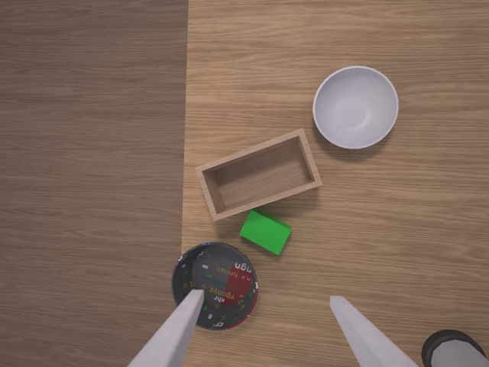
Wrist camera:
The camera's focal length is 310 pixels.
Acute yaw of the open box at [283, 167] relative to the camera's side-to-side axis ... 19°
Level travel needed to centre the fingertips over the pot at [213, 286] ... 16.7 cm
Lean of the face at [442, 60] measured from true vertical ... 90°
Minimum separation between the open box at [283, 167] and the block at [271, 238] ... 0.5 cm
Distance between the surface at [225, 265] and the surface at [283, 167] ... 20.6 cm
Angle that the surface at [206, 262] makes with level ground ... 0°
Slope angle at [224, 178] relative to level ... 0°
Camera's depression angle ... 81°
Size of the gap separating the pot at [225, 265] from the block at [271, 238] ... 2.1 cm
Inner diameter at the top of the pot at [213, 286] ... 14.0 cm
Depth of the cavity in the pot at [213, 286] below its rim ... 5.7 cm
